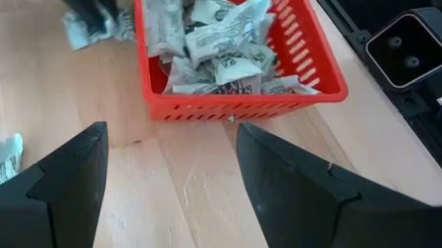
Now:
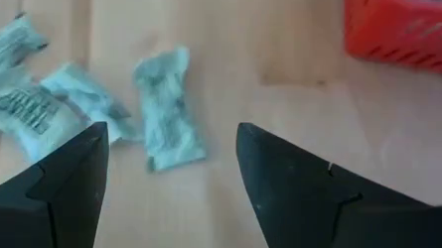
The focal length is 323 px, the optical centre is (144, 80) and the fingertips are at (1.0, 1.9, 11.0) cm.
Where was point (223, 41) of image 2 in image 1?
[54, 120]
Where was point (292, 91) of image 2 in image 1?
[117, 152]
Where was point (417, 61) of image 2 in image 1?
[198, 118]
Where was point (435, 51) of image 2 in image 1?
[201, 113]
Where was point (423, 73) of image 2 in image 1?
[208, 121]
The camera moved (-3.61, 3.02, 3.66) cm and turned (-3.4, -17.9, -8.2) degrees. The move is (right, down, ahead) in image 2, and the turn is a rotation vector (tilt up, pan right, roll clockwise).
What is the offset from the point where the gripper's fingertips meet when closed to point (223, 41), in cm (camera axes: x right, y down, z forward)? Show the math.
Match in image 1: (54, 120)
Lens distortion: small
Without the rotation = (54, 120) rotated by (3.4, 17.9, 8.2) degrees = (154, 94)
Parallax in x = 154 − 223 = -69 px
Pixels from centre = 154 − 144 = 10 px
Depth = (focal length × move right − pixels from centre × move ahead) ÷ parallax = (323 × (-3.61) − 10 × 3.66) ÷ (-69) = (-1166.03 − 36.6) ÷ (-69) = -1202.63 ÷ (-69) = 17.4 cm
Right of the camera = (x − centre x) × depth ÷ focal length = (223 − 144) × 17.4 ÷ 323 = 4.3 cm
Down from the camera = (y − centre y) × depth ÷ focal length = (41 − 80) × 17.4 ÷ 323 = -2.1 cm
Offset = (right, down, depth) − fingertips = (4.3, -2.1, 17.4) − (1.0, 1.9, 11.0) = (3.3, -4.0, 6.4) cm
If I closed now, would that point be between the fingertips? no
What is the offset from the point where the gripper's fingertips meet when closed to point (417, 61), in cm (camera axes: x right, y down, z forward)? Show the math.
Match in image 1: (198, 118)
Lens distortion: small
Without the rotation = (198, 118) rotated by (3.4, 17.9, 8.2) degrees = (305, 117)
Parallax in x = 305 − 417 = -112 px
Pixels from centre = 305 − 144 = 161 px
Depth = (focal length × move right − pixels from centre × move ahead) ÷ parallax = (323 × (-3.61) − 161 × 3.66) ÷ (-112) = (-1166.03 − 589.26) ÷ (-112) = -1755.29 ÷ (-112) = 15.7 cm
Right of the camera ≈ 13.5 cm
Down from the camera ≈ -0.9 cm
Offset = (right, down, depth) − fingertips = (13.5, -0.9, 15.7) − (1.0, 1.9, 11.0) = (12.5, -2.8, 4.7) cm
If I closed now, would that point be between the fingertips? no
